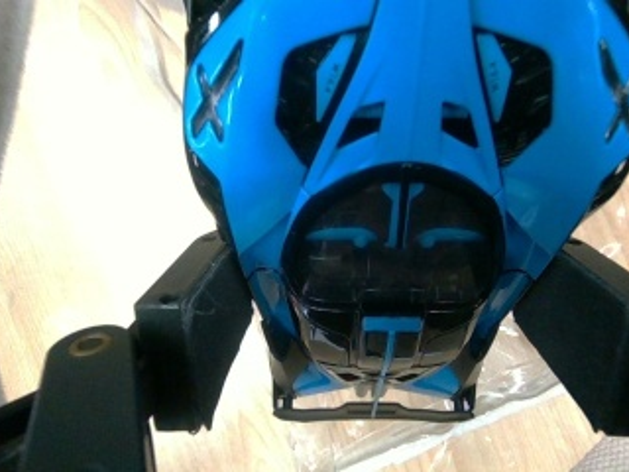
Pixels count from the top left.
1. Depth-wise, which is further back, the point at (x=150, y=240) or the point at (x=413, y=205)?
point at (x=150, y=240)
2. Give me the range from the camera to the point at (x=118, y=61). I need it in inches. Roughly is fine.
11
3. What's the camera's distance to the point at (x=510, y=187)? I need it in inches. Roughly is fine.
3
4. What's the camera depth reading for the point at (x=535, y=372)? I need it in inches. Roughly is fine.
11
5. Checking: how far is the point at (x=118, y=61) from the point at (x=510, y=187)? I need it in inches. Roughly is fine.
11
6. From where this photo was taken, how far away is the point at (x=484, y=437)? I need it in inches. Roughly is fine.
11
